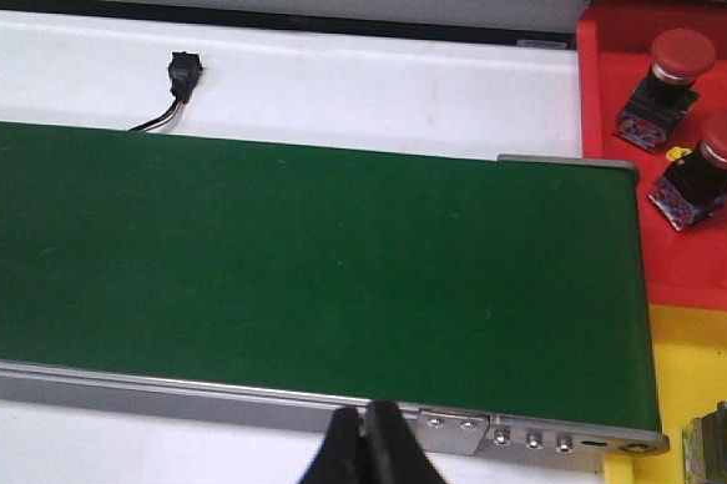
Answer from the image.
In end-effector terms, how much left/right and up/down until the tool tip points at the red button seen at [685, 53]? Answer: You'd go 192 mm right and 71 mm up.
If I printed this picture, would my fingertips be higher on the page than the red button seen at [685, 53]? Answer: No.
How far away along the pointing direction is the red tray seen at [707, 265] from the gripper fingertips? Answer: Estimated 277 mm.
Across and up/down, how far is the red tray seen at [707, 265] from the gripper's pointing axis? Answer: It's 215 mm right and 55 mm down.
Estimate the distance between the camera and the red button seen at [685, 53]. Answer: The depth is 377 mm.
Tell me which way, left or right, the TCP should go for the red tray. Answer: Right, no doubt.
